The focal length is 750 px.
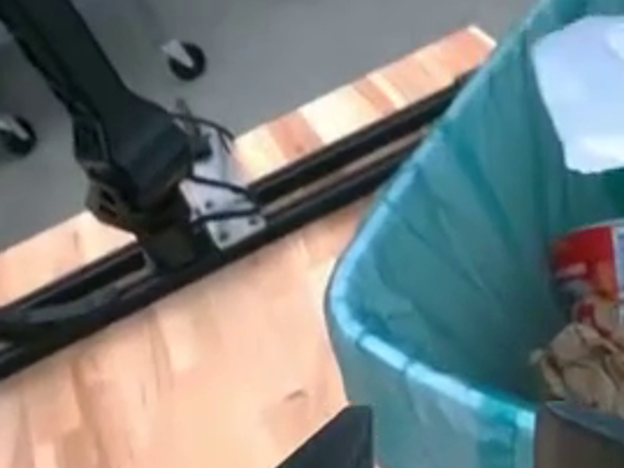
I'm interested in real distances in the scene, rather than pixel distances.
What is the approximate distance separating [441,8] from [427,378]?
240.0cm

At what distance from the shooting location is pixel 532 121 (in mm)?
336

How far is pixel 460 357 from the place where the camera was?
0.958ft

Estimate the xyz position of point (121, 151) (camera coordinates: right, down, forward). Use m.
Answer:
(-0.142, -0.061, 0.594)

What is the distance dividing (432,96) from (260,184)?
0.198m

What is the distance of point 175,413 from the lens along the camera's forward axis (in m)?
0.606

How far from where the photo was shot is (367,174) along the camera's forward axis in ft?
2.380

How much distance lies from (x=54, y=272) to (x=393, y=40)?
1.811 metres

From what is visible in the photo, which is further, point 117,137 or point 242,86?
point 242,86

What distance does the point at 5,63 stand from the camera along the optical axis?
3036 mm

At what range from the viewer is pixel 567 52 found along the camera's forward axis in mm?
286

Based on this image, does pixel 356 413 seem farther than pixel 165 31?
No

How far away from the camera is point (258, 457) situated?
21.66 inches

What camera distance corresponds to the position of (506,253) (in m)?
0.321

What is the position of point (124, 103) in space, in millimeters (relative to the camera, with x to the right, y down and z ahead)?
(-139, -97, 592)

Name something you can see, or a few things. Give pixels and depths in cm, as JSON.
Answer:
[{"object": "small red-and-white labelled bottle", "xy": [622, 262], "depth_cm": 33.3}]

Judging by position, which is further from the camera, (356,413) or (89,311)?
(89,311)

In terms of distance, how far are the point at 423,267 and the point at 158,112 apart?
0.387m
